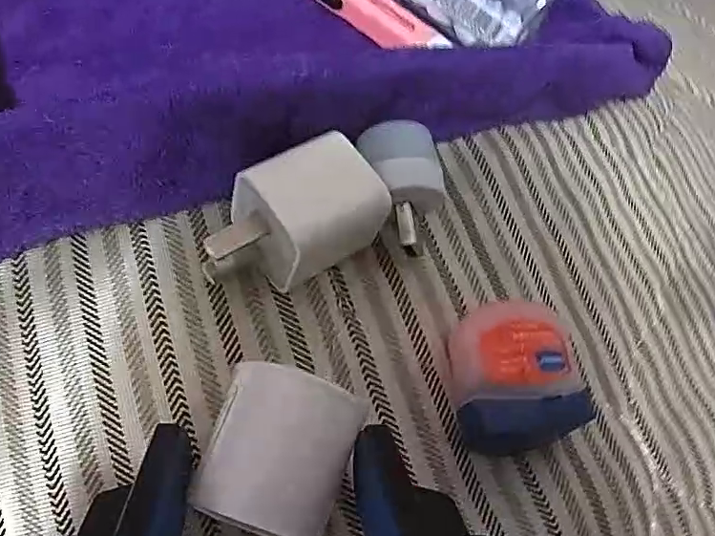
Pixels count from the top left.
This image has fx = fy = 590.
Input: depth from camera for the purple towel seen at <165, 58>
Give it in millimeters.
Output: Around 170 millimeters
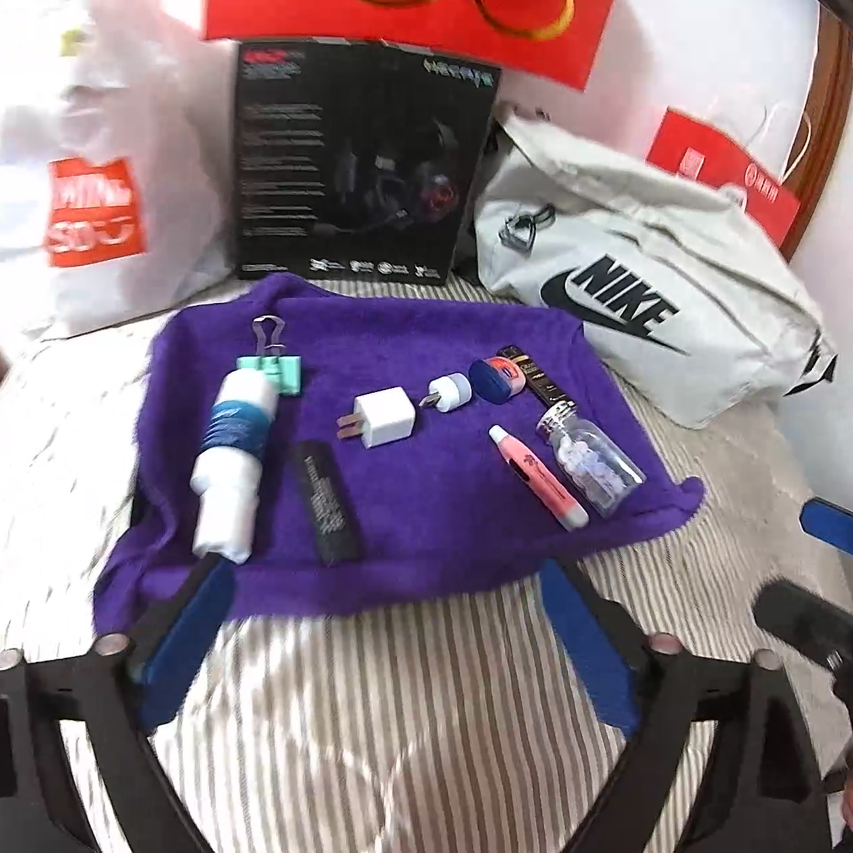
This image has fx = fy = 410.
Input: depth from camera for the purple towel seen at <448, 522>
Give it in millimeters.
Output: Around 238 millimeters
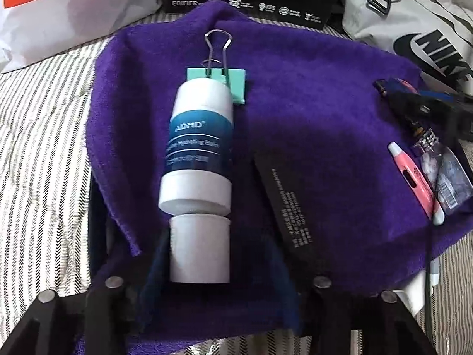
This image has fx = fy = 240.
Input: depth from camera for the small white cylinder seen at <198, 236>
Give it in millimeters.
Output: Around 102 millimeters
